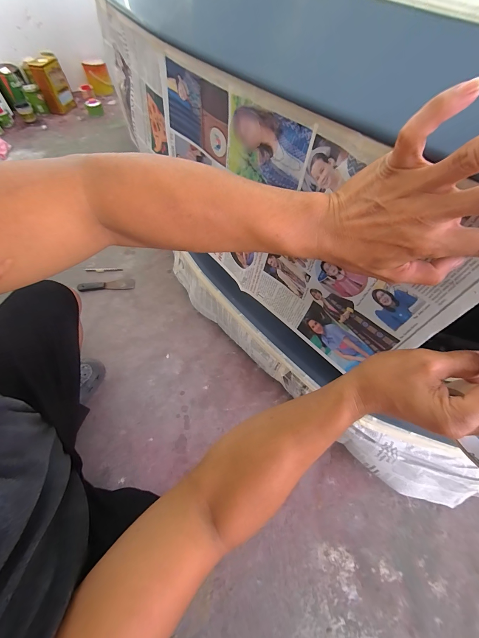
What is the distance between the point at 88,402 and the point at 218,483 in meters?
0.624

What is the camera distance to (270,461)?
0.257 m

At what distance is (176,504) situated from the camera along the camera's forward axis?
0.872 ft

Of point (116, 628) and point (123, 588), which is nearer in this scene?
point (116, 628)

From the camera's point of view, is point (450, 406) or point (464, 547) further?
point (464, 547)

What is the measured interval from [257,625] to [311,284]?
710 millimetres

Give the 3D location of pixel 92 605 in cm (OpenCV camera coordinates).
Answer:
(-10.8, 21.1, 18.9)

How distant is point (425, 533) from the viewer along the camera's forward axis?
2.004 feet

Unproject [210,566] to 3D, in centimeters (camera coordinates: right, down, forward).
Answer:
(-2.8, 23.8, 24.7)

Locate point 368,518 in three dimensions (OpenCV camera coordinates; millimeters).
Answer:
(311, 481, 619)

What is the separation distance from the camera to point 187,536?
236 millimetres

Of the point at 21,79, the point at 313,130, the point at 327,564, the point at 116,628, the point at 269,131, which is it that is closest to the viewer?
the point at 116,628

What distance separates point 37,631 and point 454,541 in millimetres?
836

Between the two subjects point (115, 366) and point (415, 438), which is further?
point (115, 366)

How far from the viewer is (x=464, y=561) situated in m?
0.582

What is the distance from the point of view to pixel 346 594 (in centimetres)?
55.8

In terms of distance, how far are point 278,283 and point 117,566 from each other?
386 mm

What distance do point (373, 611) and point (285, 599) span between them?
188mm

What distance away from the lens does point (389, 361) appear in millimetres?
232

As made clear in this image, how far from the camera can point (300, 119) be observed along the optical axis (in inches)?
10.60

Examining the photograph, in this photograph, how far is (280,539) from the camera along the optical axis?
0.601 meters

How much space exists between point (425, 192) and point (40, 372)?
628 millimetres

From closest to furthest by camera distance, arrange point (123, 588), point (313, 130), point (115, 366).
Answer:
1. point (123, 588)
2. point (313, 130)
3. point (115, 366)
